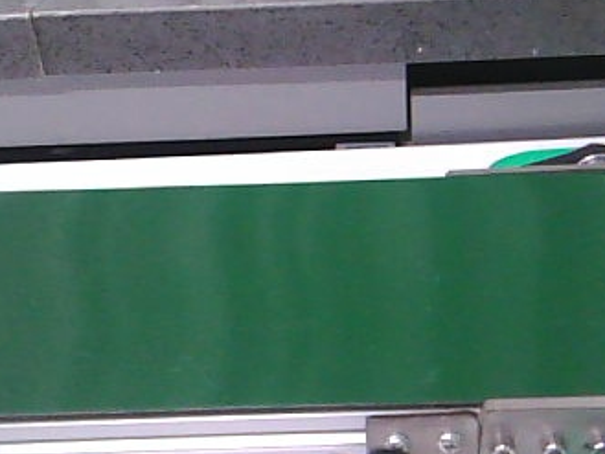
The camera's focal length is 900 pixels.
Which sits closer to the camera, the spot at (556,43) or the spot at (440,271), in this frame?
the spot at (440,271)
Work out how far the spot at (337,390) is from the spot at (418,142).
351 millimetres
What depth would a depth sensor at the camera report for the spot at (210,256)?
347 millimetres
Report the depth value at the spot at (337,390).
271 millimetres
